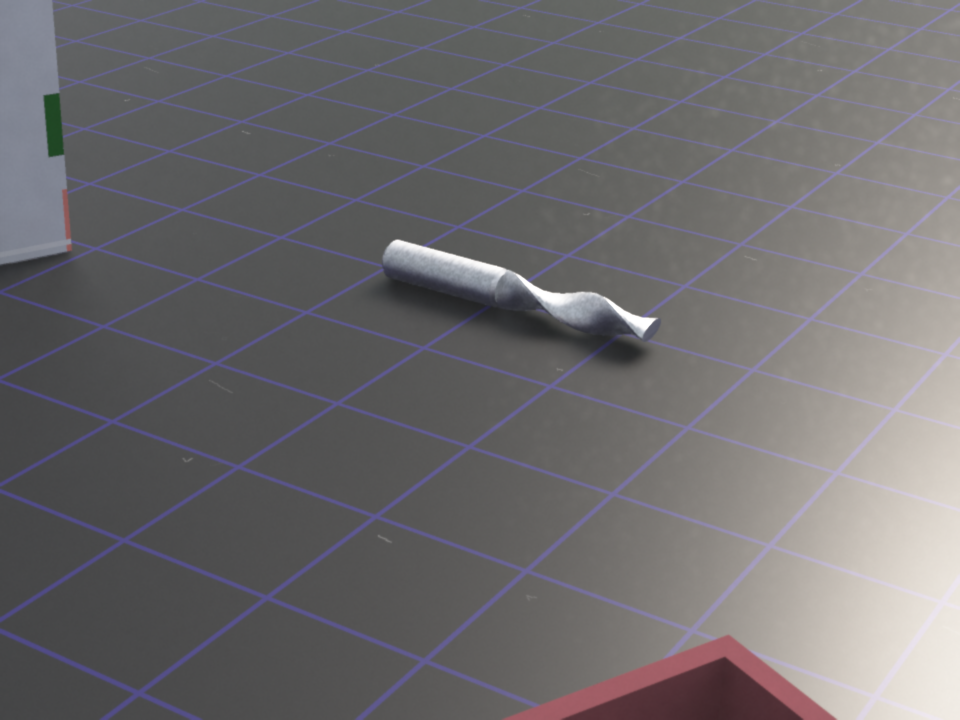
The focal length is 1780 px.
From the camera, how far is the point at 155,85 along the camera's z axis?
72.3cm

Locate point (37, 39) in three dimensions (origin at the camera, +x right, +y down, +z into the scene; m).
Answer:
(-0.132, -0.096, 0.532)

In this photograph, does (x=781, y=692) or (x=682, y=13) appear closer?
(x=781, y=692)

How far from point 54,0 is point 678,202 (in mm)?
362

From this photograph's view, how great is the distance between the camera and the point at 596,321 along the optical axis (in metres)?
0.518

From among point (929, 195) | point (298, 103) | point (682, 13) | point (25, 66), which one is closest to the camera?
point (25, 66)

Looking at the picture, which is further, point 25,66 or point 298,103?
point 298,103

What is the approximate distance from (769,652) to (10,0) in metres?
0.297

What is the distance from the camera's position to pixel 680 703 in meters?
0.323

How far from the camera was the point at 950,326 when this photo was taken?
1.754 ft

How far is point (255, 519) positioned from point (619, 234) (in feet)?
0.695

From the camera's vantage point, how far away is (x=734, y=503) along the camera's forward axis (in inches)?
17.22

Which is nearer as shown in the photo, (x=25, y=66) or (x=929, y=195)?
(x=25, y=66)

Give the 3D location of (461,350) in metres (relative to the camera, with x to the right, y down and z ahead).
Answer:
(-0.005, -0.003, 0.510)

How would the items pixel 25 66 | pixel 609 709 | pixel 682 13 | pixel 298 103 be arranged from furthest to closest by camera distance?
pixel 682 13 → pixel 298 103 → pixel 25 66 → pixel 609 709

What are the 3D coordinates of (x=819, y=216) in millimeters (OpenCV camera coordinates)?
(117, -49, 613)

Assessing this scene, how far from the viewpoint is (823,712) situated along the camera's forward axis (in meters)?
0.311

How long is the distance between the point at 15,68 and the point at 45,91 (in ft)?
0.040

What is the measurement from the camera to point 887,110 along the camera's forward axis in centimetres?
72.1

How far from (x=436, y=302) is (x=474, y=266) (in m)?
0.016

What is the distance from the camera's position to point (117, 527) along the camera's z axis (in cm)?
41.9

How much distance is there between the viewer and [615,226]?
1.966ft

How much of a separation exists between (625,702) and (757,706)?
25 mm
